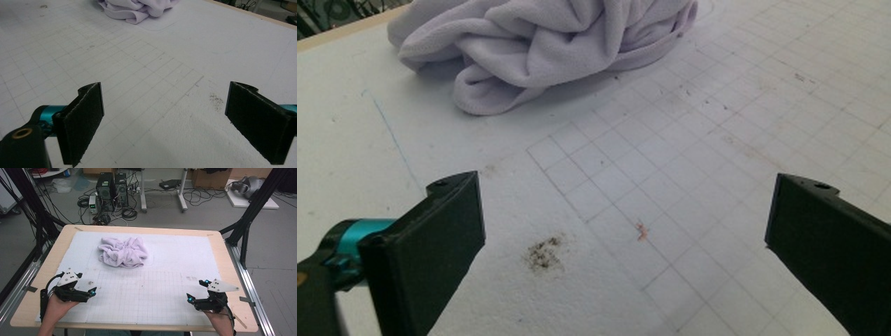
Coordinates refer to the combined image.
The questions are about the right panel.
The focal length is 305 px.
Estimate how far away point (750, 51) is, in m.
0.267
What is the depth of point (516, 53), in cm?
21.8
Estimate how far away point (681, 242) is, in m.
0.167
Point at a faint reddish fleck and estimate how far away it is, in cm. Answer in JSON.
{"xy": [642, 230], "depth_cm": 17.2}
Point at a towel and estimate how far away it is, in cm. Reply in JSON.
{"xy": [535, 48], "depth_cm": 21.0}
